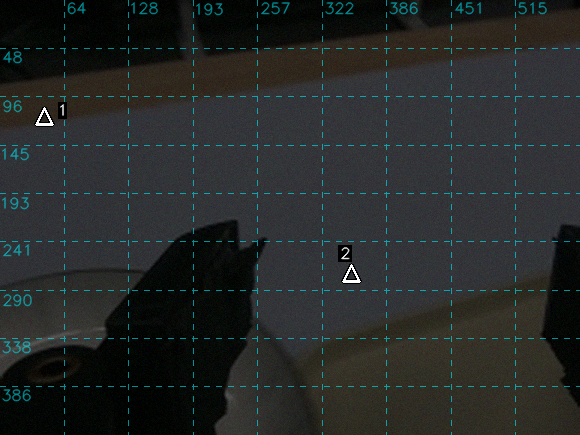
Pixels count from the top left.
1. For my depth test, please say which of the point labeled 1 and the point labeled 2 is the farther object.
The more distant is the point labeled 1.
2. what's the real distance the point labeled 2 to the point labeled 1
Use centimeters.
Somewhere around 27 centimeters.
